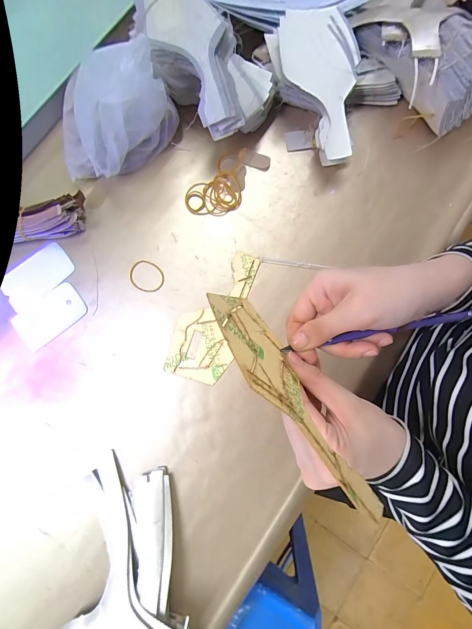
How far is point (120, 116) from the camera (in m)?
0.292
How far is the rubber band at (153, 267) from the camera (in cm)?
36.9
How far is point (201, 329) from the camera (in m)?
0.357
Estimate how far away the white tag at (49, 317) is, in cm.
36.3
